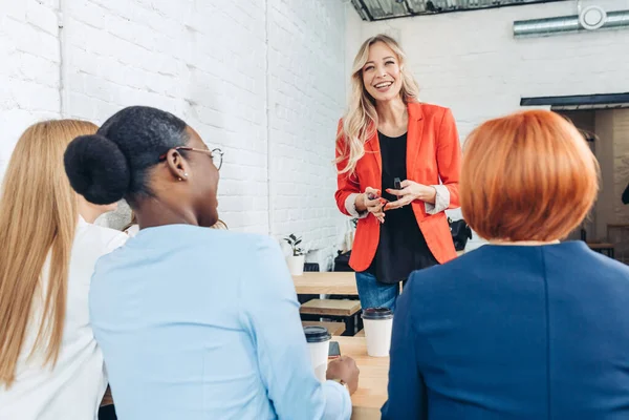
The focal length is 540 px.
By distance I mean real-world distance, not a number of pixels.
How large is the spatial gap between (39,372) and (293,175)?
302 cm

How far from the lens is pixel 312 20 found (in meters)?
4.71

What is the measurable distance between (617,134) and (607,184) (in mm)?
776

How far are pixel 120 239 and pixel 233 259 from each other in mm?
782

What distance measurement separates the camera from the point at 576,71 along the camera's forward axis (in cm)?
554

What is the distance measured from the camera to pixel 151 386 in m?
0.91

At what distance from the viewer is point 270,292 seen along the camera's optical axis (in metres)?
0.88

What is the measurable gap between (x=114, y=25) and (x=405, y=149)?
1313 millimetres

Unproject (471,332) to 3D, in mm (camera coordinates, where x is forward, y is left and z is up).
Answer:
(799, -231, -180)

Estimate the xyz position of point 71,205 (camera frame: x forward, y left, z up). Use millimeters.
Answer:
(1418, 636, 12)

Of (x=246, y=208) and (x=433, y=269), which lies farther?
(x=246, y=208)

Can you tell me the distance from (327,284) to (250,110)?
1228 mm

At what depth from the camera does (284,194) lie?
4.04 metres

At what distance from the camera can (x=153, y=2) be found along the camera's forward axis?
2518 millimetres

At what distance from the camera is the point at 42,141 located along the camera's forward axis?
1485mm

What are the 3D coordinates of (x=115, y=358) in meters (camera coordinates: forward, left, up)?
(0.95, 0.35, -0.26)

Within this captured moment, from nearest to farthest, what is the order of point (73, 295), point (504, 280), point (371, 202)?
point (504, 280) → point (73, 295) → point (371, 202)

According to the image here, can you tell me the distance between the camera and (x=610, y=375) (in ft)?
2.53

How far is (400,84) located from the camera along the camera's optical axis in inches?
81.1

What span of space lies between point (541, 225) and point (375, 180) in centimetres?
120

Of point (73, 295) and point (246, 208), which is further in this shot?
point (246, 208)

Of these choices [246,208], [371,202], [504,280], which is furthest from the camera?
[246,208]

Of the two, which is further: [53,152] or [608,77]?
[608,77]
